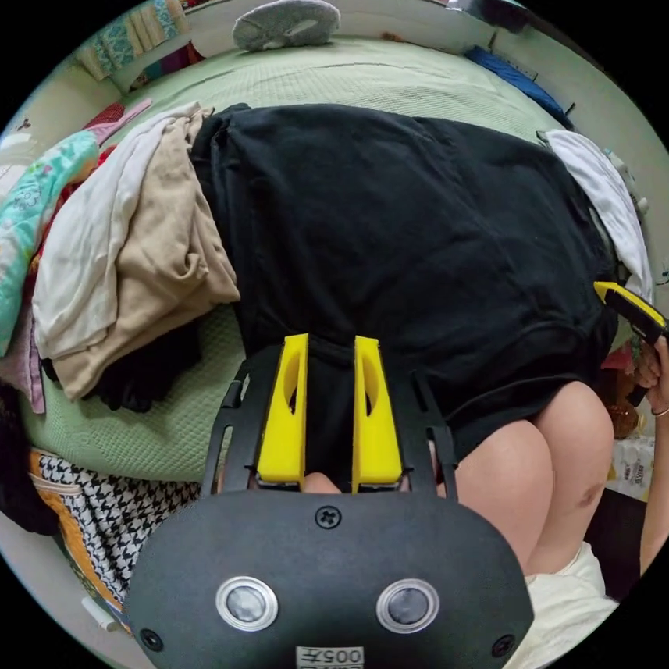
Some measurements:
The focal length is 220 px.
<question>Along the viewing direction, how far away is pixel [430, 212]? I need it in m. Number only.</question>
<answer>0.182</answer>
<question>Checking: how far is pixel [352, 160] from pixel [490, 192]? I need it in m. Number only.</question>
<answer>0.175</answer>
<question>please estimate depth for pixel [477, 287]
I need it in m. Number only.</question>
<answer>0.174</answer>
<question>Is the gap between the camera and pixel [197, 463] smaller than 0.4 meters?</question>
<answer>yes</answer>
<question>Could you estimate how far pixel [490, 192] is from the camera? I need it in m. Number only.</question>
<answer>0.200</answer>
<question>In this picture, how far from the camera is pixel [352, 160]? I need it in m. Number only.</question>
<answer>0.193</answer>
